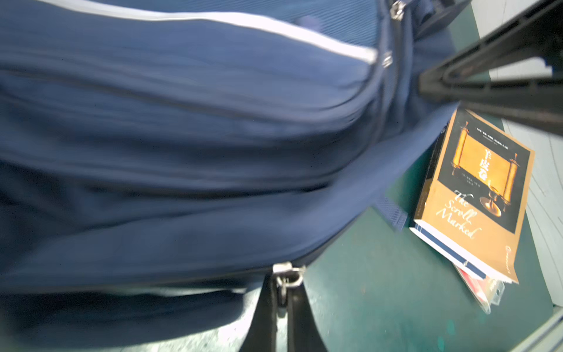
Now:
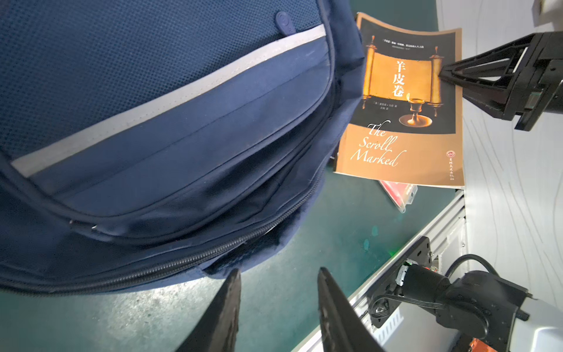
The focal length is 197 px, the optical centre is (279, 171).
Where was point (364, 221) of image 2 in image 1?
[436, 309]
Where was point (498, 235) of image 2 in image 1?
out of view
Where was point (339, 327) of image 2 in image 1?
on the gripper
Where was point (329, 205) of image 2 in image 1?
[396, 276]
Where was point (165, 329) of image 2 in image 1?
out of view
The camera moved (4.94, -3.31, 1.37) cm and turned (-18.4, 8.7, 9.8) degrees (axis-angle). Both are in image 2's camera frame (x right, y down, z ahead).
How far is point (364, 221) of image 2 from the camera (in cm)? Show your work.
Match in image 1: (436, 309)
Lens distortion: small, but non-square pixels can throw off triangulation
Depth ≈ 32.1 cm
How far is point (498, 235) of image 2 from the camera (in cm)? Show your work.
Match in image 1: out of view, so can't triangulate
Depth ≈ 48.0 cm
